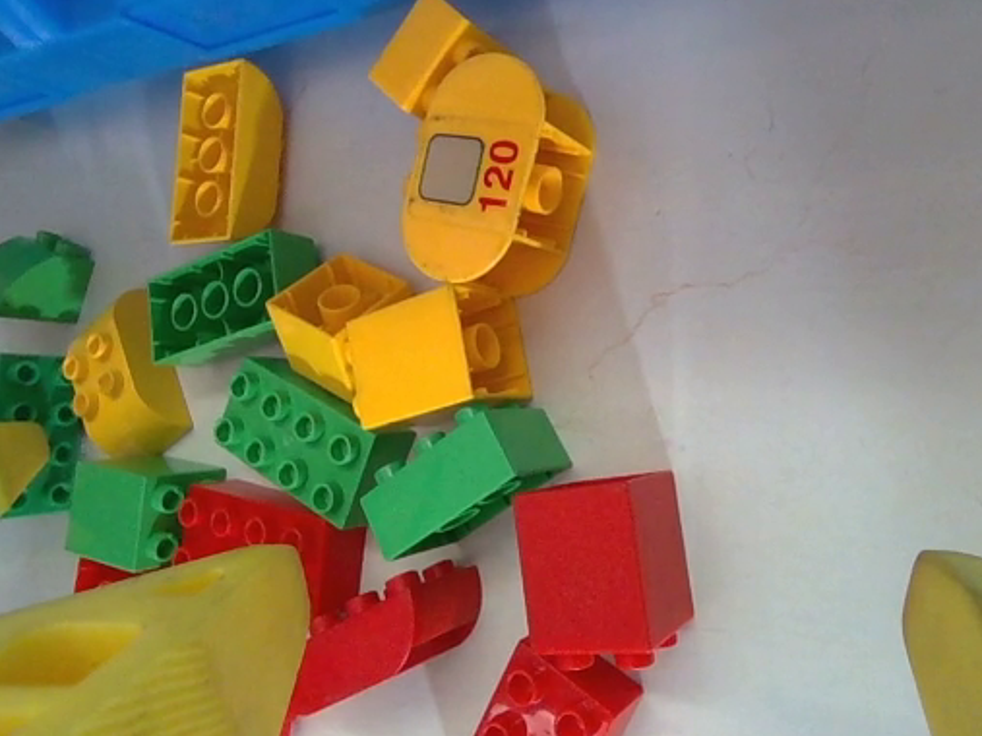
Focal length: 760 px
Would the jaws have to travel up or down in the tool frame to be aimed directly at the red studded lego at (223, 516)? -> Down.
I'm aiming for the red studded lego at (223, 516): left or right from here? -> Left.
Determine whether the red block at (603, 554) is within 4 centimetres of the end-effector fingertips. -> No.
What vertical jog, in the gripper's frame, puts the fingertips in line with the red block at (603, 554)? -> 5.7 centimetres down.
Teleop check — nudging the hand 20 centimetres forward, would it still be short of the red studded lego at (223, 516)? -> No.
